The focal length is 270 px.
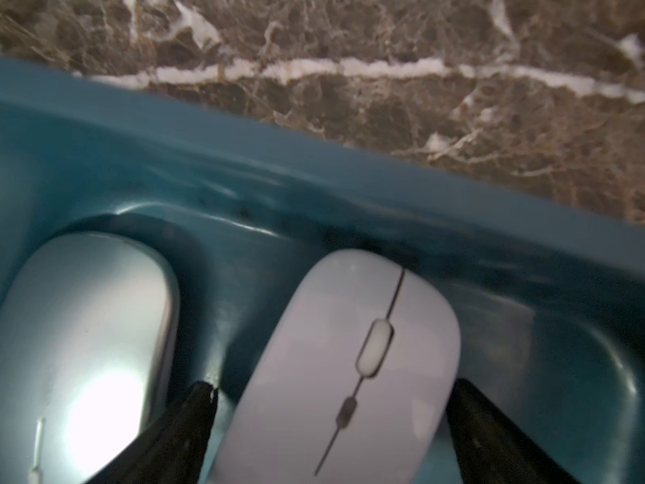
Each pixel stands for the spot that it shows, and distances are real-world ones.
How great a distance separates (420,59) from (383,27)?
17 millimetres

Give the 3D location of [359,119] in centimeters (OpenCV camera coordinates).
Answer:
(1.4, -4.2, 10.0)

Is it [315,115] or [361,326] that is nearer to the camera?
[361,326]

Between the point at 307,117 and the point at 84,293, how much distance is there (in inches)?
3.69

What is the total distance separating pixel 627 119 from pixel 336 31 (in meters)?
0.107

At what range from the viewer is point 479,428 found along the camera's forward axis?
75 mm

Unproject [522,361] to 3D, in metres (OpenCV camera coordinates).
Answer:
(0.074, 0.041, 0.099)

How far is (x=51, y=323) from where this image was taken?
0.088 meters

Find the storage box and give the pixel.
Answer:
(236,167)

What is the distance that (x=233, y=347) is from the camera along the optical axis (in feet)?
0.345

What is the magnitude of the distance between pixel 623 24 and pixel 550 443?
143 mm

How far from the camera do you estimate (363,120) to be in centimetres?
10.0

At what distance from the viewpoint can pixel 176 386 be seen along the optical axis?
107 millimetres

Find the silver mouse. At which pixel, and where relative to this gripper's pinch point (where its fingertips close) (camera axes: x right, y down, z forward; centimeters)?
(77,356), offset (-7.9, -1.7, -0.9)

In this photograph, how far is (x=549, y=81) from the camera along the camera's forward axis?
0.311 feet

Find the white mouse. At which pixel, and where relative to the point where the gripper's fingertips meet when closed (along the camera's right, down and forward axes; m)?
(345, 368), offset (0.004, -0.018, -0.021)

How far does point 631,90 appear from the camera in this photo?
93 mm

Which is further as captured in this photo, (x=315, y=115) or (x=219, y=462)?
(x=315, y=115)

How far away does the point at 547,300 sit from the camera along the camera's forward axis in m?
0.094
